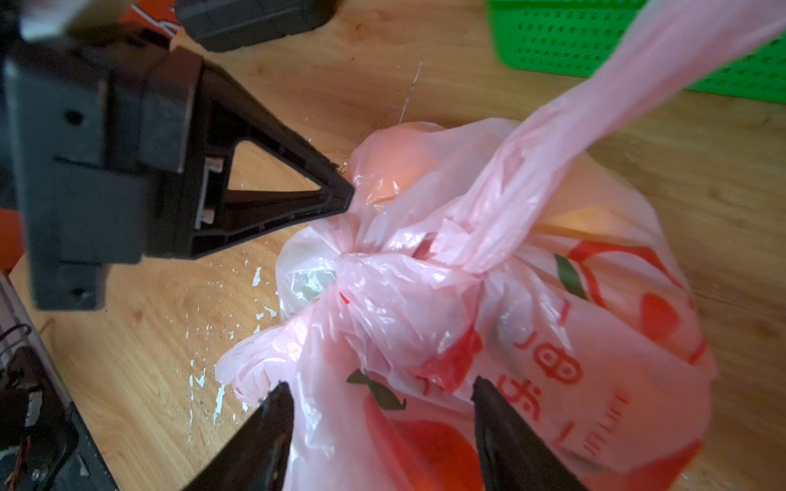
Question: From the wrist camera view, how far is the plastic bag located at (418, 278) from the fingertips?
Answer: It's 1.6 inches.

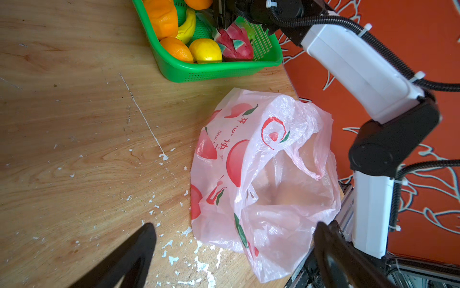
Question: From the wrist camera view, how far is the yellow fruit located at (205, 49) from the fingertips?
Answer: It's 13.9 inches.

